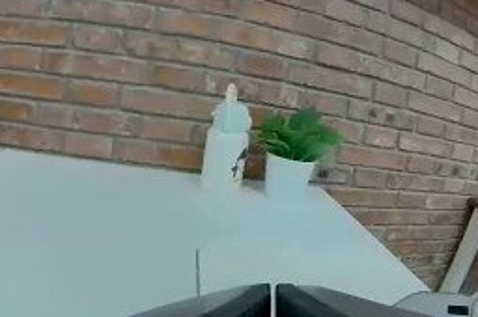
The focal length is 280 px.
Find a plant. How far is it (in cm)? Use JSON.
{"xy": [301, 138], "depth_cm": 56.1}
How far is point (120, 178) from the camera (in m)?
0.545
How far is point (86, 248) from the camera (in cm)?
31.2
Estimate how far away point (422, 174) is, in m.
0.841
